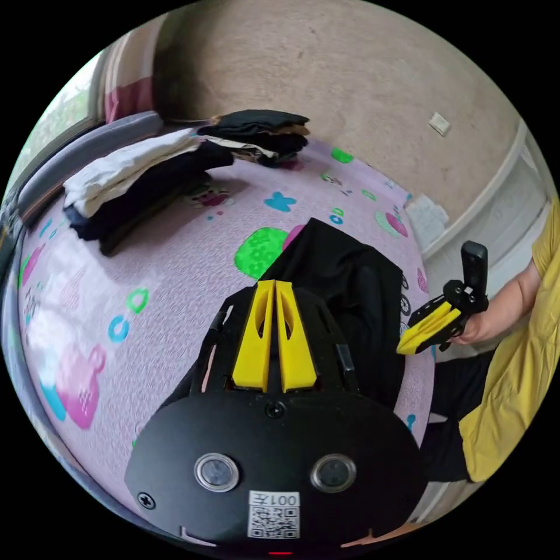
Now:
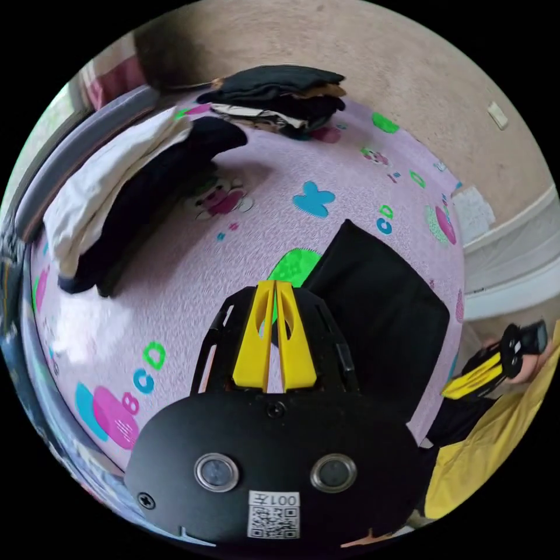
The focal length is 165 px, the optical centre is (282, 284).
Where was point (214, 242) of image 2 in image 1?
[204, 221]
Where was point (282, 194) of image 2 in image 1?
[256, 198]
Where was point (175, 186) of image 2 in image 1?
[180, 182]
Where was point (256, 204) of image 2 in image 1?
[237, 202]
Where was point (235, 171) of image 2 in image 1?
[223, 183]
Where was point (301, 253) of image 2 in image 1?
[269, 230]
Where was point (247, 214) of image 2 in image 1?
[230, 207]
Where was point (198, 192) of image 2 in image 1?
[194, 193]
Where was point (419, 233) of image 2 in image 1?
[369, 227]
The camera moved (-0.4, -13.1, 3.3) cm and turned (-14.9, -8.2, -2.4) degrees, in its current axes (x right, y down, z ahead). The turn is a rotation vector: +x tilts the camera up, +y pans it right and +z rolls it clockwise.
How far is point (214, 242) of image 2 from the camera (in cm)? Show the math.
Match in image 1: (204, 221)
Lens distortion: too large to triangulate
Depth by eye ≈ 21.7 cm
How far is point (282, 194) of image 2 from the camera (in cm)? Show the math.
Match in image 1: (256, 198)
Lens distortion: too large to triangulate
Depth by eye ≈ 25.7 cm
